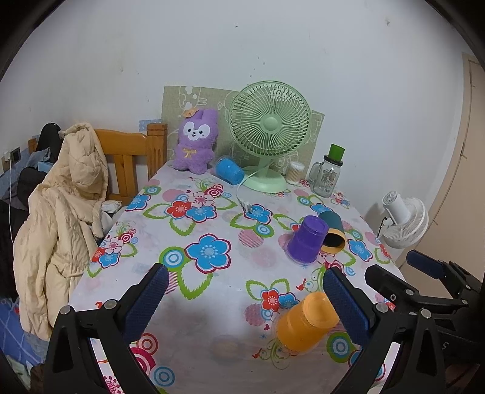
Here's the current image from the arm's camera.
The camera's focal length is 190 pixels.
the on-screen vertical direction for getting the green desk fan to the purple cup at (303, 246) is down
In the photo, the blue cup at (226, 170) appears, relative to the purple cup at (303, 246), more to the left.
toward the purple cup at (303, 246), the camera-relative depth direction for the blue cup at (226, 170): closer
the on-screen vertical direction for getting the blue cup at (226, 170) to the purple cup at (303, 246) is down
